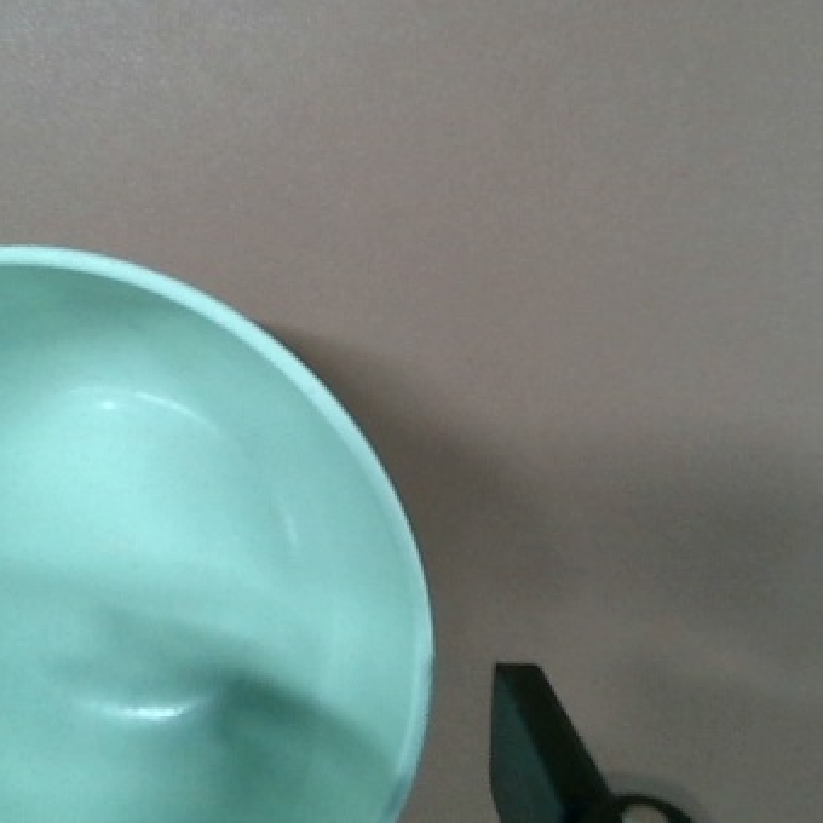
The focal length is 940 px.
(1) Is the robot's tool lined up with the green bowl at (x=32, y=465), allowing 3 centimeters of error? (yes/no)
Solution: No
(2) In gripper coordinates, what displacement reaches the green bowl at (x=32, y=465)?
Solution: Left by 4.4 centimeters, up by 2.8 centimeters, forward by 4.3 centimeters
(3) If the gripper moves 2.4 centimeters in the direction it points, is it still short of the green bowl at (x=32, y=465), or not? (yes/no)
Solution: Yes
